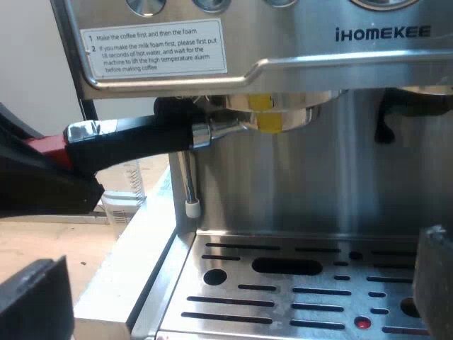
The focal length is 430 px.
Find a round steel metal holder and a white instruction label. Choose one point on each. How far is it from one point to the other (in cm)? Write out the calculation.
Round steel metal holder: pixel (280, 117), depth: about 26.2 cm
White instruction label: pixel (156, 49), depth: about 20.9 cm
Difference in the image plane: about 7.1 cm
Depth difference = 26.2 - 20.9 = 5.3 cm
Distance = sqrt(difference in the image plane^2 + depth difference^2) = sqrt(7.1^2 + 5.3^2) = 8.9 cm
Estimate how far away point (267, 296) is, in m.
0.325
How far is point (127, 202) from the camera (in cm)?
45.7
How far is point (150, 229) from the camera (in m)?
0.426
